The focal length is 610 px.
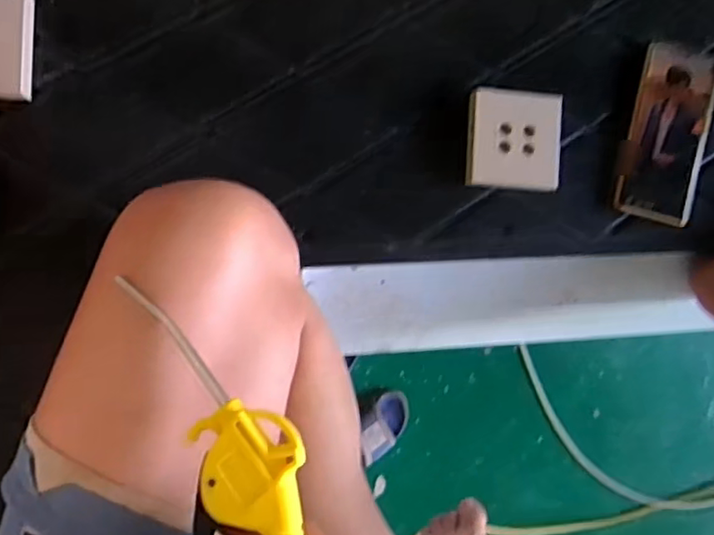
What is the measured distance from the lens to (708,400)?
1.338 metres

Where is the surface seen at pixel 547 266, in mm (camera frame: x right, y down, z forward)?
(183, -1, 579)

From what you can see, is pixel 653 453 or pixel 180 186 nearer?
pixel 180 186

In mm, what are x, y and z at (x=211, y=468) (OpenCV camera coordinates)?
(-74, 102, 317)

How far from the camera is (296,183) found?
1.697 ft

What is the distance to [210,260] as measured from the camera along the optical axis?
1.191 feet

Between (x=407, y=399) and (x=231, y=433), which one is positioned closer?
(x=231, y=433)

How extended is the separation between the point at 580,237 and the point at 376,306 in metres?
0.202

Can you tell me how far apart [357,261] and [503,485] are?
103.3 cm

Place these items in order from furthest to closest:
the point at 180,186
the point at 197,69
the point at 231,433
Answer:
the point at 197,69 → the point at 180,186 → the point at 231,433

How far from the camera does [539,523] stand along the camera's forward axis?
143.7 cm

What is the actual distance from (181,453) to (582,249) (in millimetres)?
404

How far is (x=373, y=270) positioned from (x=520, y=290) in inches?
5.81

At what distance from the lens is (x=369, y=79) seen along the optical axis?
53.3 cm

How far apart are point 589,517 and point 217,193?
142.6cm

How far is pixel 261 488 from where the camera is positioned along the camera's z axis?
0.312m

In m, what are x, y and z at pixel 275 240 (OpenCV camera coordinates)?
(-0.054, -0.018, 0.408)

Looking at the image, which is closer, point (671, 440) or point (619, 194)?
point (619, 194)

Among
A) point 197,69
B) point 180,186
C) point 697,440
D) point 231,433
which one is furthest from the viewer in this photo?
point 697,440

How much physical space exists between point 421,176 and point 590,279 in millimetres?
197

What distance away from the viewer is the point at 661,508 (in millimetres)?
1432

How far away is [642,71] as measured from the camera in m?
0.557

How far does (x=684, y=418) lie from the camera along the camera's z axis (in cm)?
138.7
